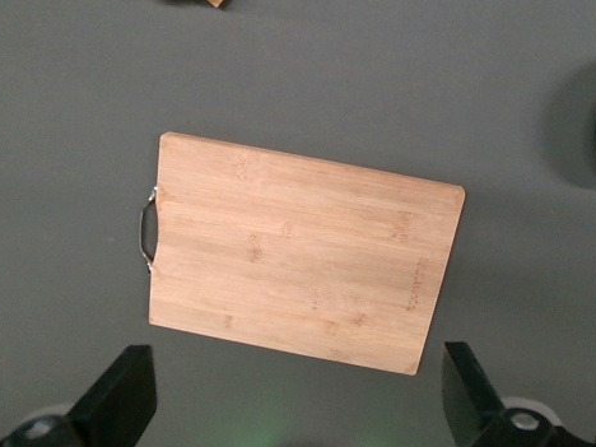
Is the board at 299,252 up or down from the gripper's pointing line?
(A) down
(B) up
A
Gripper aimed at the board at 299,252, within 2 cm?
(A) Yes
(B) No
B
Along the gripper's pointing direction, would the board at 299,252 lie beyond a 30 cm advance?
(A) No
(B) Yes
B
